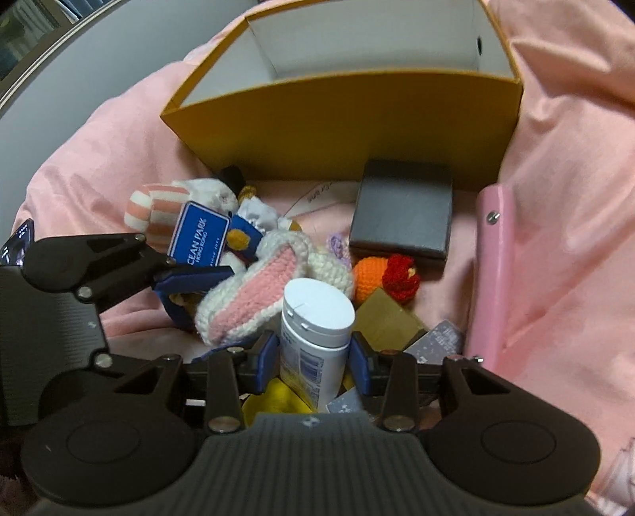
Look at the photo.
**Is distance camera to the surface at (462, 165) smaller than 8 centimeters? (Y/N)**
N

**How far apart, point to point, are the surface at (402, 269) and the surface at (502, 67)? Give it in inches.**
The distance is about 7.1 inches.

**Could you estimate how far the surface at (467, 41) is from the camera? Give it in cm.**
24.1 centimeters or so.

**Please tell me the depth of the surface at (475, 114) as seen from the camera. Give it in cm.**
Its depth is about 14.9 centimeters.

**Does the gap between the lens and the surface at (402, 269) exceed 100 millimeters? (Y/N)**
Y

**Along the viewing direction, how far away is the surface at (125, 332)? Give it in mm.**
About 199 millimeters.

